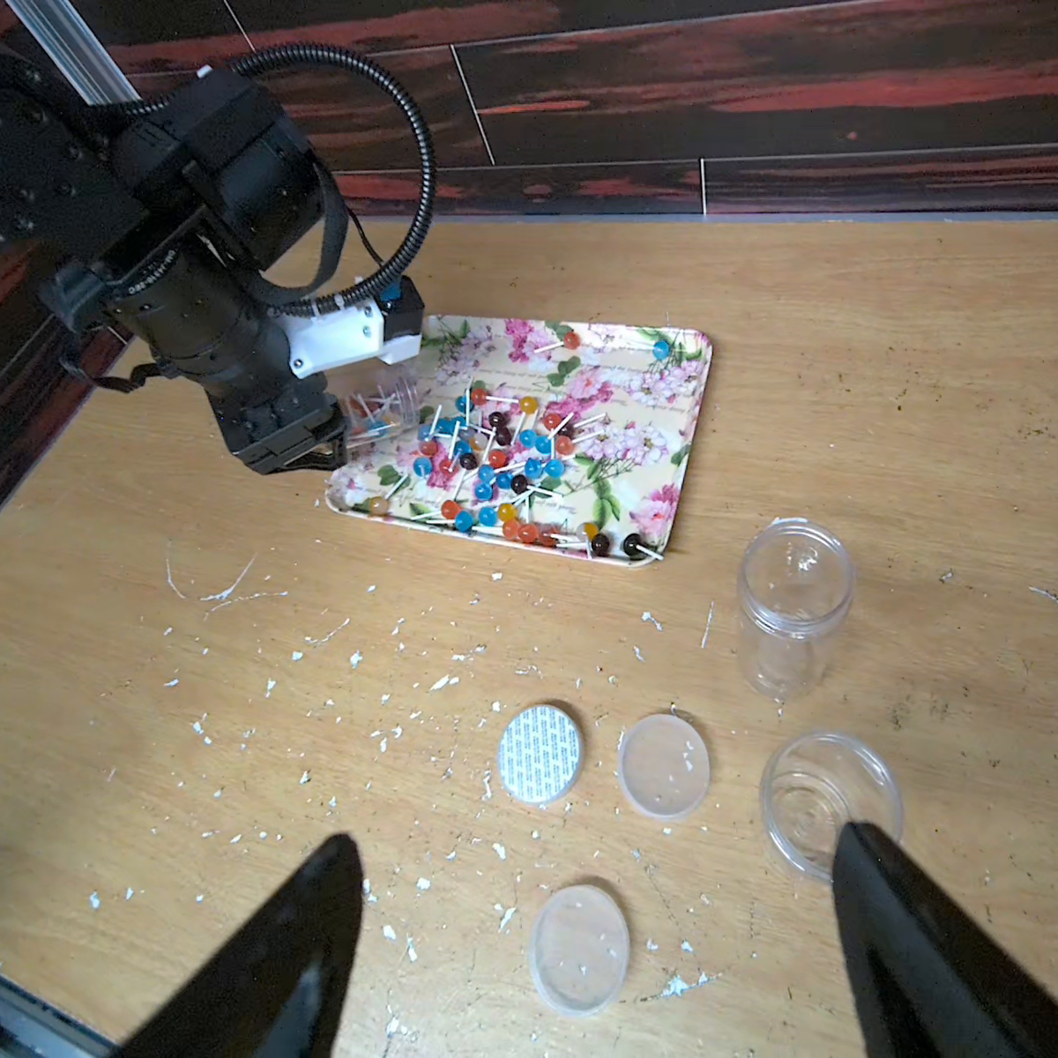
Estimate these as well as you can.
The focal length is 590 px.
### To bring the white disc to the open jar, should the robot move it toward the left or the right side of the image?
right

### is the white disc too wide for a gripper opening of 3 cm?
yes

